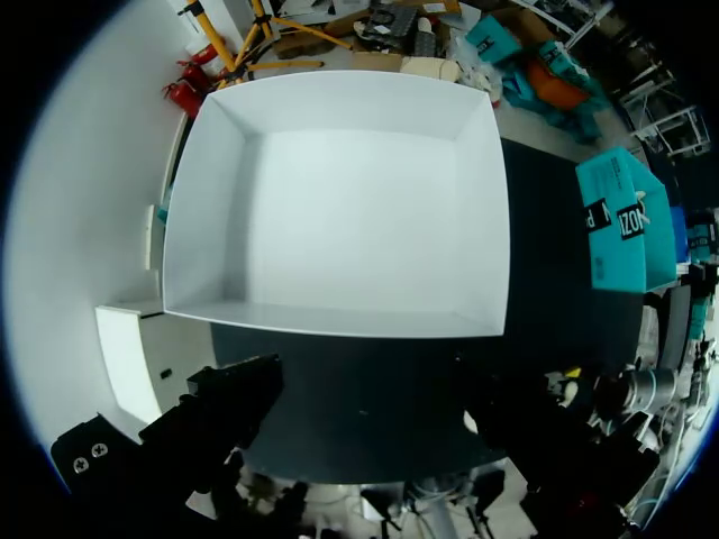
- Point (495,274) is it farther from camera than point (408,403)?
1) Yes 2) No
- 2
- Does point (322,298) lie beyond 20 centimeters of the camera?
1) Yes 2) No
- 1
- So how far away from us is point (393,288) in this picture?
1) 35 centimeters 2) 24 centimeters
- 1
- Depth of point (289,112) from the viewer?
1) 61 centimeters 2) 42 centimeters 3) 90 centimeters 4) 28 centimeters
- 4
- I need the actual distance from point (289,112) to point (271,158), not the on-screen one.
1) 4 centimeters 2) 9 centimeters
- 2
